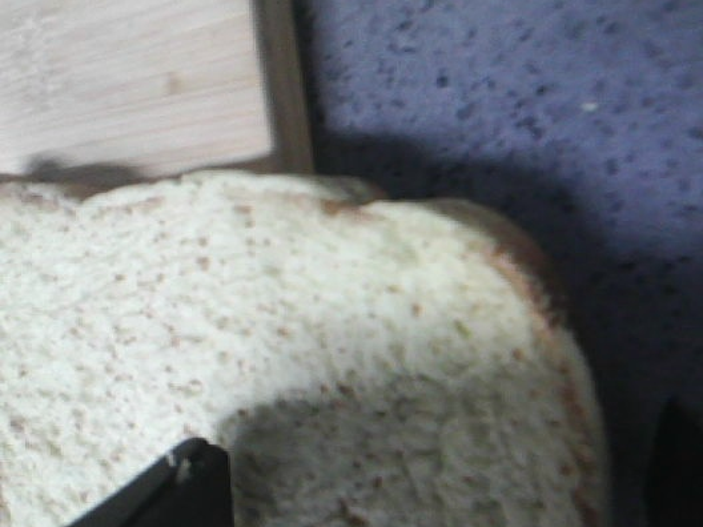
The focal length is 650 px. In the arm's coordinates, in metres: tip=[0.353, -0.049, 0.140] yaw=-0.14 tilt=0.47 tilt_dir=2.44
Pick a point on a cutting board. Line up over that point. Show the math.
Cutting board: pixel (123, 87)
Where the gripper would land: (438, 481)
Offset right in the image ≈ -0.077 m
Offset up in the image ≈ 0.077 m
Image right, in the arm's axes = (cos(yaw), sin(yaw)) = (cos(-0.14), sin(-0.14)) = (0.990, -0.140)
Image up, in the arm's axes = (-sin(yaw), cos(yaw)) = (0.140, 0.990)
Move = offset right × image right + offset up × image up = -0.077 × (0.990, -0.140) + 0.077 × (0.140, 0.990) = (-0.065, 0.087) m
New position = tip + move = (0.353, -0.049) + (-0.065, 0.087) = (0.288, 0.038) m
Length of the move = √((-0.065)² + 0.087²) = 0.109 m
Already lined up (within 0.02 m)? 0.109 ≥ 0.02, so no
